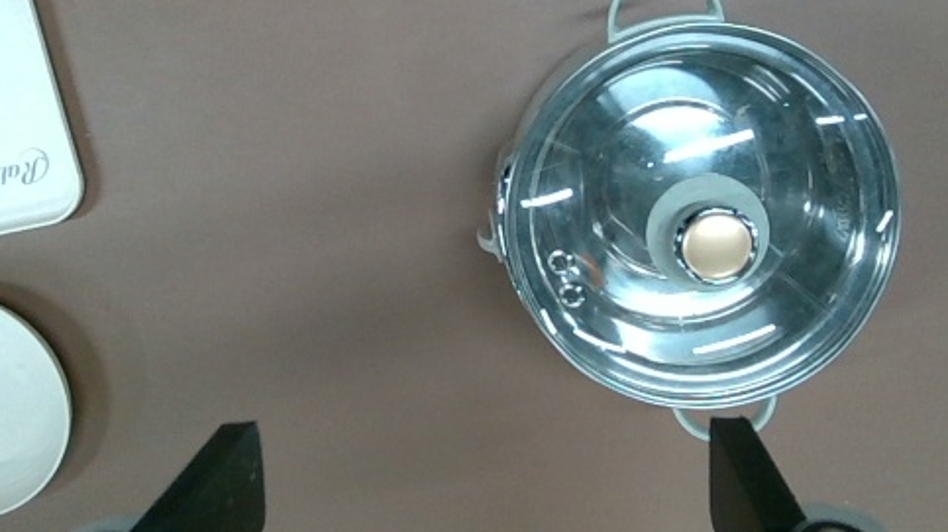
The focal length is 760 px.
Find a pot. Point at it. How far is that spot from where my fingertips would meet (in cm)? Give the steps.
Where the fingertips would meet: pixel (486, 432), depth ≈ 16.4 cm
Pot: pixel (695, 222), depth ≈ 41.2 cm
Forward = object depth - fingertip depth = 41.2 - 16.4 = 24.8 cm
Right of the fingertips ≈ 9.7 cm
Down from the fingertips ≈ -2.4 cm
Straight-line distance = sqrt(forward^2 + right^2 + down^2) = sqrt(24.8^2 + 9.7^2 + (-2.4)^2) = 26.7 cm
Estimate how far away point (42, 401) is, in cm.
63.6
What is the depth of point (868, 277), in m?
0.473
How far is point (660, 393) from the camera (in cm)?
48.0
